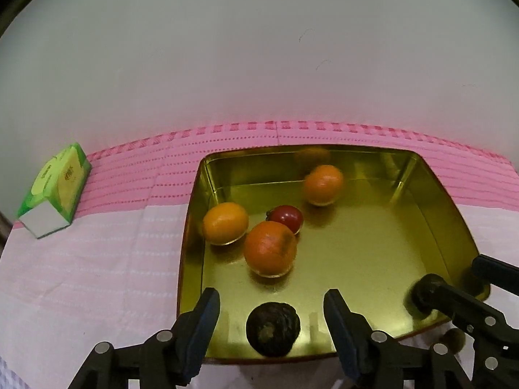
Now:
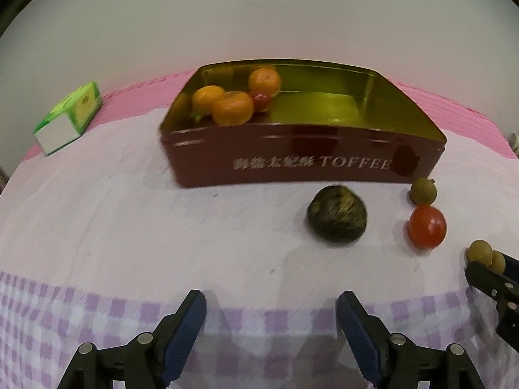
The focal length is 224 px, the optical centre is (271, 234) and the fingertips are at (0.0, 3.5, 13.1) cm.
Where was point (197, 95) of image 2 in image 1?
[210, 220]
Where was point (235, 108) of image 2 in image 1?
[274, 252]
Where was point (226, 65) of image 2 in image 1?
[240, 153]
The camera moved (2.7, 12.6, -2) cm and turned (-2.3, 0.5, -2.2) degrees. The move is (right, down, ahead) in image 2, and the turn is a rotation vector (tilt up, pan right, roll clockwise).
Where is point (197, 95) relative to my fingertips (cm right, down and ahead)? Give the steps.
Same point in image 1: (210, 220)
Lens distortion: too large to triangulate
Depth by eye: about 19.4 cm
Right of the camera: about -7.8 cm
Down from the camera: about -14.6 cm
Offset = (right, down, depth) - fingertips = (-7.8, -14.6, 19.4) - (0.0, 3.5, 13.1) = (-7.8, -18.1, 6.3) cm
Between the fingers? no
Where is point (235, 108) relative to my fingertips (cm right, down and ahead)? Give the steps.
Same point in image 1: (274, 252)
Lens distortion: too large to triangulate
Depth by eye: about 18.6 cm
Right of the camera: about -3.4 cm
Down from the camera: about -11.8 cm
Offset = (right, down, depth) - fingertips = (-3.4, -11.8, 18.6) - (0.0, 3.5, 13.1) = (-3.4, -15.3, 5.5) cm
Between the fingers? no
